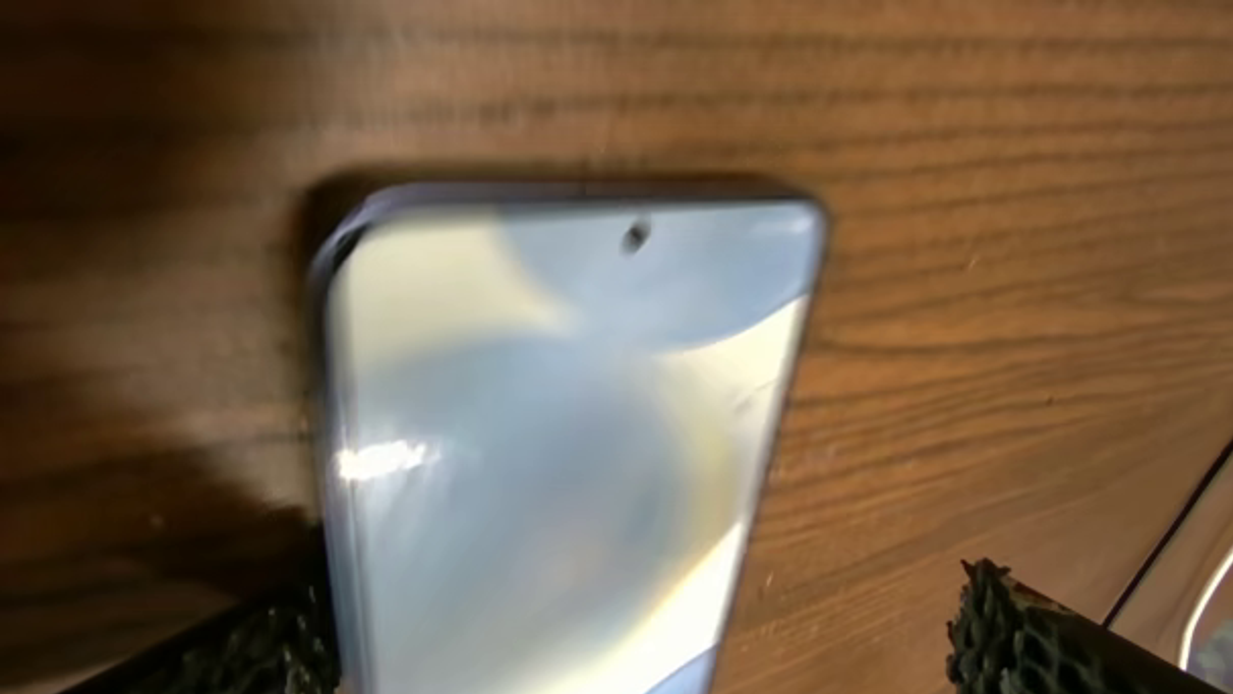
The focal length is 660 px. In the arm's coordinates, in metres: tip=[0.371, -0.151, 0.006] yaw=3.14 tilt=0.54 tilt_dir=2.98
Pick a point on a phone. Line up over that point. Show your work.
Phone: at (562, 318)
Spot straight below the gripper: (591, 523)
Gap right in the image ≈ -0.002 m
Gap up in the image ≈ 0.037 m
Image right, in the arm's axes = (cos(yaw), sin(yaw)) = (cos(3.14), sin(3.14)) = (-1.000, 0.002)
Image up, in the arm's axes = (-sin(yaw), cos(yaw)) = (-0.002, -1.000)
Move = gap right · image right + gap up · image up = -0.002 · (-1.000, 0.002) + 0.037 · (-0.002, -1.000) = (0.002, -0.037) m
Target = tip + move = (0.371, -0.151) + (0.002, -0.037) = (0.373, -0.188) m
Distance to move = √(0.002² + (-0.037)²) = 0.037 m
Already lined up (within 0.02 m)? 0.037 ≥ 0.02, so no
